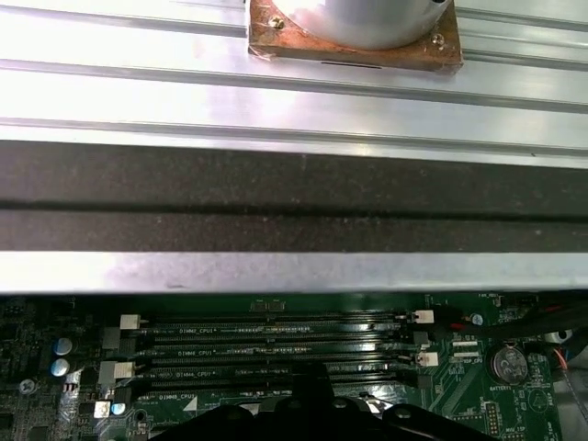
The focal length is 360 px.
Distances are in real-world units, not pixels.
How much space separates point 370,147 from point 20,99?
219mm

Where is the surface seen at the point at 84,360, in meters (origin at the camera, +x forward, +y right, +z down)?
(0.171, -0.100, 0.065)

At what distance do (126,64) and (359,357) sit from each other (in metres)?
0.228

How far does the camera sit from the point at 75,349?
0.171 meters

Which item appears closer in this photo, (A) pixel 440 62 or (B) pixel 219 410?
(B) pixel 219 410

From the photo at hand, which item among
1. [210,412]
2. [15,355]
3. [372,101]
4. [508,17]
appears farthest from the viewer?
[508,17]

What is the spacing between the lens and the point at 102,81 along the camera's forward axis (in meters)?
0.227

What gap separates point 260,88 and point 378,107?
8.3 centimetres

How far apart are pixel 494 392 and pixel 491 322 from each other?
37 millimetres

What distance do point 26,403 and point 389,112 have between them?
10.37 inches

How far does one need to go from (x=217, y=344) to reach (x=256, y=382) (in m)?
0.027

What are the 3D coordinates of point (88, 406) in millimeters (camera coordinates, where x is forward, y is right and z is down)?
(166, -95, 84)

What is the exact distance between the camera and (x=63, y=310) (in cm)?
17.5

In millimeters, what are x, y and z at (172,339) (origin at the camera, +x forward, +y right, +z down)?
(178, -60, 56)

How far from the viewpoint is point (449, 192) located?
0.051 metres

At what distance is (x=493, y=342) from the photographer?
0.666ft

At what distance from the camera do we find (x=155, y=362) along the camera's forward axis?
17.3 cm

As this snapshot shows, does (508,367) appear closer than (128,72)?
Yes

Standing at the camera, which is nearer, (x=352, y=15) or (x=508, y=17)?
(x=352, y=15)

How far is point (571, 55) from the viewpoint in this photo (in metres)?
0.295

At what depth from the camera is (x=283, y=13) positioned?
0.811ft

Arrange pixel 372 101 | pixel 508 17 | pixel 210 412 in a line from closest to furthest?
pixel 210 412, pixel 372 101, pixel 508 17

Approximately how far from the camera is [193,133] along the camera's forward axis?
228 mm
